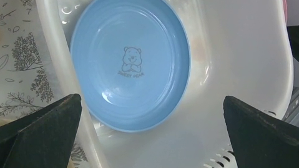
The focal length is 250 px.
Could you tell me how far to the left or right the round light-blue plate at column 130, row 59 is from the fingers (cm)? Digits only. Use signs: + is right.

-3.3

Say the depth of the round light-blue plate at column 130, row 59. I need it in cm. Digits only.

35.4

